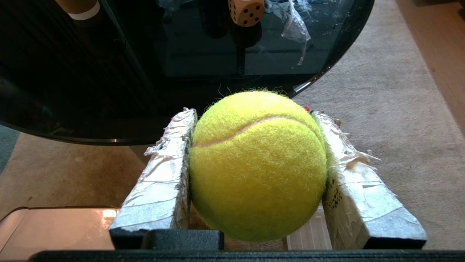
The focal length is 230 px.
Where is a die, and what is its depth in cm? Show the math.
Position in the image: (244, 15)
Edges: (230, 13), (263, 13)
Size in pixels = 263 - 230 = 33 px
Physical size ≈ 5.9 cm
Depth = focal length · physical size / size in pixels = 230 · 5.9 / 33 = 41.1 cm
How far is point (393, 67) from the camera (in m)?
0.89
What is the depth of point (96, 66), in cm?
38.9
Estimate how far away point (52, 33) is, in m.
0.42
